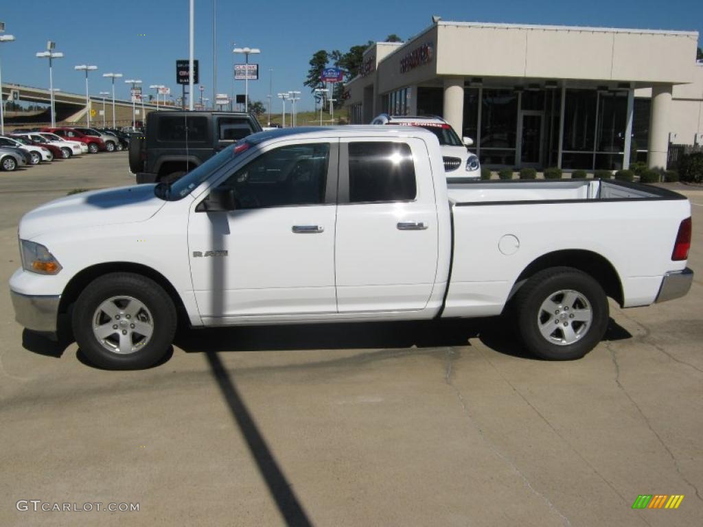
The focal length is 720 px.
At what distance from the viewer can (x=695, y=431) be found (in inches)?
188

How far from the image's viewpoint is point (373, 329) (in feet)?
23.2

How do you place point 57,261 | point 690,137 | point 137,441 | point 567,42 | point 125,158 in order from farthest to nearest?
point 125,158 > point 690,137 > point 567,42 > point 57,261 > point 137,441

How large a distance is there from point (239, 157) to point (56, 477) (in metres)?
2.76

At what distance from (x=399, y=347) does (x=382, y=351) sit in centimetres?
22

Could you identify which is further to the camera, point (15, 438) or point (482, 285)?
point (482, 285)

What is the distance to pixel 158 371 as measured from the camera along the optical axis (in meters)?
5.82

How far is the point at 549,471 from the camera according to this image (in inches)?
166

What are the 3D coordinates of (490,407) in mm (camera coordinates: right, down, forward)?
(1000, 1035, 5152)

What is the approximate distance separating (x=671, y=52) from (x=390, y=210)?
2570 centimetres

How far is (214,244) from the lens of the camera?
5.52 meters

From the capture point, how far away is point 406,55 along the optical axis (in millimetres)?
31516

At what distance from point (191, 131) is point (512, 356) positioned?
31.1 feet

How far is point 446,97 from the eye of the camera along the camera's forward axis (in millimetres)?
27484

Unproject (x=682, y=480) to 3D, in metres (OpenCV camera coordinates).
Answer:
(1.91, 1.25, 4.13)

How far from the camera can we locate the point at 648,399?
17.5 ft

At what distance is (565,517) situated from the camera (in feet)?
12.2

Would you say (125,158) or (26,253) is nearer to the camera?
(26,253)

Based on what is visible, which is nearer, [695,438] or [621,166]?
[695,438]

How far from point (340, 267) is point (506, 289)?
4.69ft

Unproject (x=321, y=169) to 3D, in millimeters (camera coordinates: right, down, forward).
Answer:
(-240, -754, 5762)

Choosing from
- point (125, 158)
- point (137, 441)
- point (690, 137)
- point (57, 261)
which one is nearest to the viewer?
point (137, 441)

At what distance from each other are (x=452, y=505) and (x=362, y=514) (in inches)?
19.3
